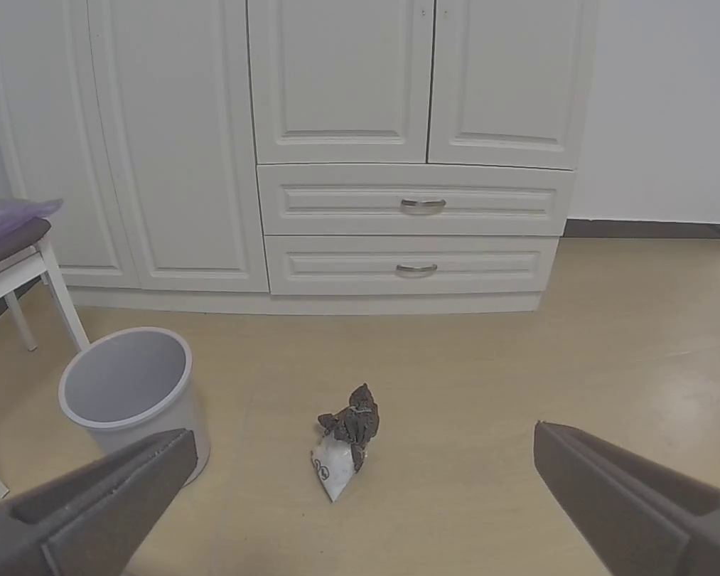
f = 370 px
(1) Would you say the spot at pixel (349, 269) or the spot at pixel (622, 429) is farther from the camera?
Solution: spot at pixel (349, 269)
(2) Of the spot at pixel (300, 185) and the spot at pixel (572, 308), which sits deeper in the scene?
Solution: spot at pixel (572, 308)
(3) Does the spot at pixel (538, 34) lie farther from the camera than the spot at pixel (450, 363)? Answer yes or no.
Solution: no
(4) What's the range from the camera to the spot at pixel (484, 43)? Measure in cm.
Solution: 67.4
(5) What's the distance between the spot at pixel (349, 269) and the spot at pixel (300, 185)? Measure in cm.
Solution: 26.2
